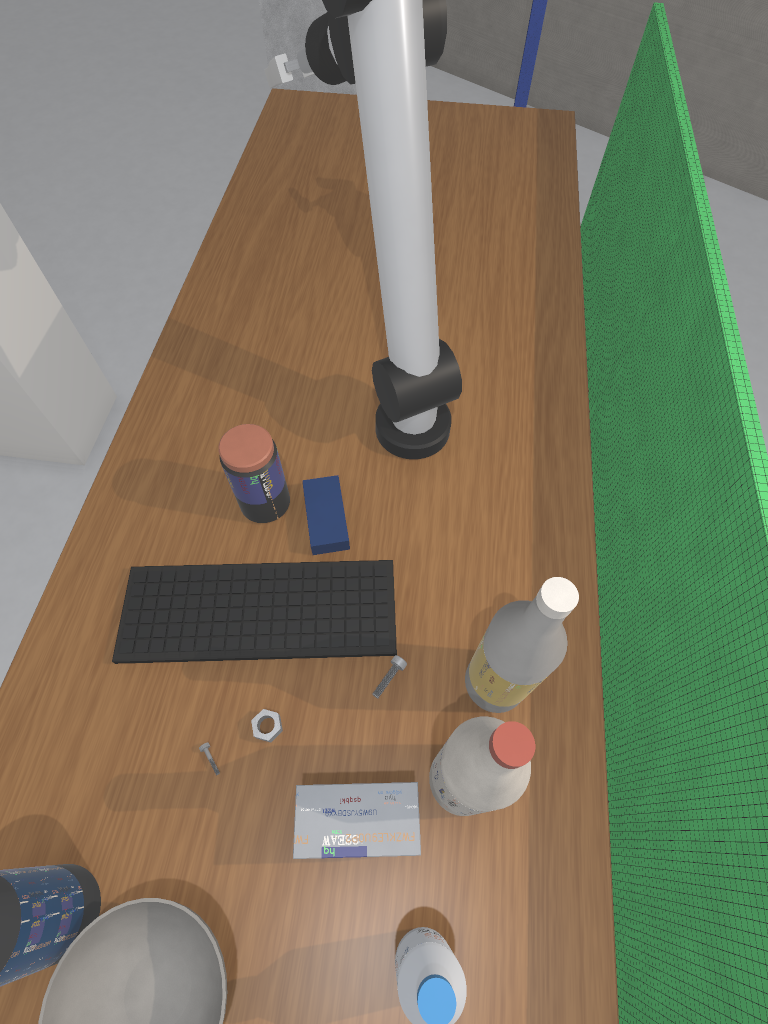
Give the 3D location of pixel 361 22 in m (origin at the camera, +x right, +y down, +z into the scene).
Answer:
(-0.020, -0.435, 0.511)

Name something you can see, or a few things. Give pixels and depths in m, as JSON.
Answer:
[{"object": "nut", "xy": [258, 721], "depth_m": 0.684}]

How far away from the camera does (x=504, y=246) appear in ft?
3.732

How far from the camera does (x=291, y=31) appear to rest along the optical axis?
2.076 m

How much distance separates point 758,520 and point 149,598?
28.66 inches

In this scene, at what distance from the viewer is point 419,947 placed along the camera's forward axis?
0.502m

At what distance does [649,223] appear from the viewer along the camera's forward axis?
1.063m

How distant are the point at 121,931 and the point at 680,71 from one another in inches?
130.37

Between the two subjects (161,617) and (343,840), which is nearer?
(343,840)

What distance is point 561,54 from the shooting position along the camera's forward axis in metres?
2.679

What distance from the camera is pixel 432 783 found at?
2.080 feet

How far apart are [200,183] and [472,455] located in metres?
2.400

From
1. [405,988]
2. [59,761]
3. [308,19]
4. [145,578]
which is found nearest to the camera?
[405,988]

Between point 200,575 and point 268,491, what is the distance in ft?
0.482

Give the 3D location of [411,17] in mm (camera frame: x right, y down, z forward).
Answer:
(24, -439, 511)

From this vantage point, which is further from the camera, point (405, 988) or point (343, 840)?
point (343, 840)

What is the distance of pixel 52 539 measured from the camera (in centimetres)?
171.5

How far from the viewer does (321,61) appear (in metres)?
0.681
